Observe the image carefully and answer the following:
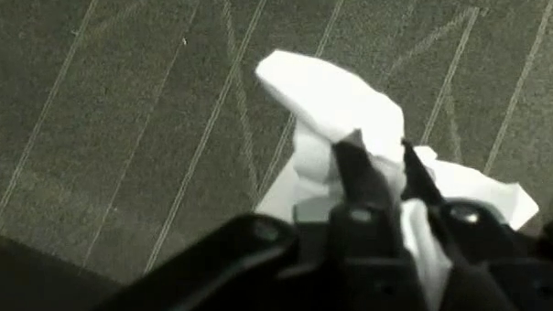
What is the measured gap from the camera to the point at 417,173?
0.489ft

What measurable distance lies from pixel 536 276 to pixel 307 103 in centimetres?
7.9

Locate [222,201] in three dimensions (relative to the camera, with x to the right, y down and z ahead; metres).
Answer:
(-0.082, 0.068, 1.014)

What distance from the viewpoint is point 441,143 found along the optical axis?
1.06 metres

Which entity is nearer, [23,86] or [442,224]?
[442,224]

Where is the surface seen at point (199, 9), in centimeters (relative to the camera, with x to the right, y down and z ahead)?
(-11.8, -22.2, 100.0)

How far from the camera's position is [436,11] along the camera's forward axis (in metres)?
1.05

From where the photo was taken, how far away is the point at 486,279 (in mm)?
104

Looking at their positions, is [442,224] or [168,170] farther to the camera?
[168,170]

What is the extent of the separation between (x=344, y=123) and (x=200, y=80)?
85.6 centimetres

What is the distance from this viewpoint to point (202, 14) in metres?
1.00

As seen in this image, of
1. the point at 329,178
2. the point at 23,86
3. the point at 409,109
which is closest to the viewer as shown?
the point at 329,178

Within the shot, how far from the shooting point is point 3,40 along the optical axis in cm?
96.5

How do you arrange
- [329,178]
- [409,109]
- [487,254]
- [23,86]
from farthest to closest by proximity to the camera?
[409,109] > [23,86] > [329,178] > [487,254]

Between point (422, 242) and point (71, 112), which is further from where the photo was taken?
point (71, 112)

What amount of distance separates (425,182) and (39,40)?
92.8 centimetres

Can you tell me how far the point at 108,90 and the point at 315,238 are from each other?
90.3 cm

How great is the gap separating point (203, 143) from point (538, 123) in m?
0.53

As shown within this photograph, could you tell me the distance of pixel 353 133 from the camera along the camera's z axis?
16.5 centimetres

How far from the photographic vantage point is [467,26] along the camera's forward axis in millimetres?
1058

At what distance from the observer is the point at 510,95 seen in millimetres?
1069

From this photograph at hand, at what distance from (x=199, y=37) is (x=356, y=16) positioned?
24.7cm

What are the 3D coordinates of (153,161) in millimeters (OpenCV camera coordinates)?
(-184, 8, 999)
